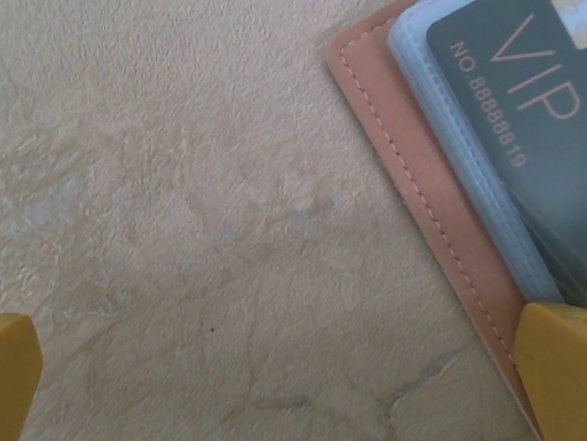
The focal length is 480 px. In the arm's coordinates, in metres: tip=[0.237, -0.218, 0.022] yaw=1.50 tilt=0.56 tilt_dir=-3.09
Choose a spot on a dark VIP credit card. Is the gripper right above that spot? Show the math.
Dark VIP credit card: pixel (577, 150)
Where the gripper would land: (275, 319)
Gap right in the image ≈ 0.057 m
Gap up in the image ≈ 0.034 m
Image right, in the arm's axes = (cos(yaw), sin(yaw)) = (cos(1.50), sin(1.50)) = (0.071, 0.997)
Image up, in the arm's axes = (-sin(yaw), cos(yaw)) = (-0.997, 0.071)
Move = gap right × image right + gap up × image up = 0.057 × (0.071, 0.997) + 0.034 × (-0.997, 0.071) = (-0.030, 0.059) m
Goal = tip + move = (0.237, -0.218) + (-0.030, 0.059) = (0.207, -0.159) m
Length of the move = √((-0.030)² + 0.059²) = 0.066 m
Lined up (within 0.02 m)? 0.066 ≥ 0.02, so no
